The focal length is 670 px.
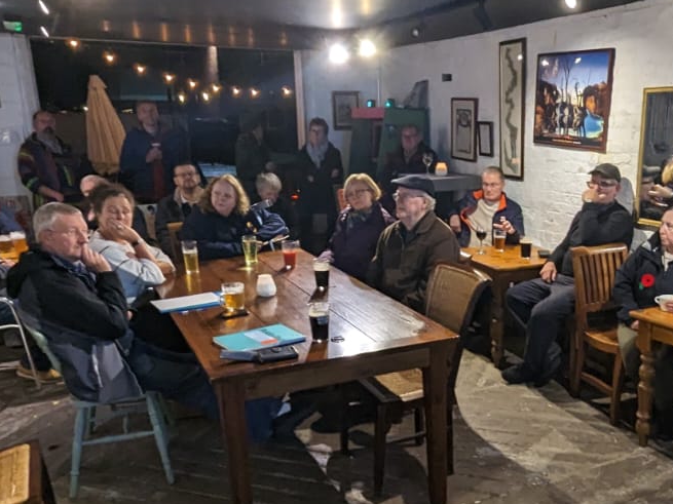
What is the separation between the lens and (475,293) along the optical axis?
292 cm

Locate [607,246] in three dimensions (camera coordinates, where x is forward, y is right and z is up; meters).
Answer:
(4.12, 1.76, 0.03)

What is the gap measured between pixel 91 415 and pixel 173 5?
3582 millimetres

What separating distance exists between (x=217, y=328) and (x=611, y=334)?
2.31 meters

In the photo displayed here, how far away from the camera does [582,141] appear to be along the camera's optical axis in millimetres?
4904

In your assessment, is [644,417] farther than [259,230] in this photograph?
No

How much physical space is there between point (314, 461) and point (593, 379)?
176cm

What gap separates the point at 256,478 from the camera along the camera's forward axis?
3.20 m

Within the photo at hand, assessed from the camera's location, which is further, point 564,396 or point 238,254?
point 238,254

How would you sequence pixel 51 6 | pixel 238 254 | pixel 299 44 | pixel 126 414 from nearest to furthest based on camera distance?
pixel 126 414 < pixel 238 254 < pixel 51 6 < pixel 299 44

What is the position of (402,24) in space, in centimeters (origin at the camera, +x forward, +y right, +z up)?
(638, 66, 206)

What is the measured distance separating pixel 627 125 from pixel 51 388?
163 inches

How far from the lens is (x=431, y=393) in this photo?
2.75 m

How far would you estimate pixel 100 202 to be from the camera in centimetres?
376

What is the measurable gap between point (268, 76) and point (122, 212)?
532 cm

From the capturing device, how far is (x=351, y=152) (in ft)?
27.5

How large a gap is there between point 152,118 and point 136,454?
4837 mm

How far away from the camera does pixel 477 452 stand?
3.31m

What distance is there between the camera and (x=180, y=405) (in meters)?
3.84

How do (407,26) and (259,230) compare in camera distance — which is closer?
(259,230)

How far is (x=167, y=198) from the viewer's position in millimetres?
5522

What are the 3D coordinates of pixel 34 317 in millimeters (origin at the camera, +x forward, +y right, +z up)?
(2886, -1171, -282)

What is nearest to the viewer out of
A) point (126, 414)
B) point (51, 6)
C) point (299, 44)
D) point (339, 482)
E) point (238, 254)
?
point (339, 482)
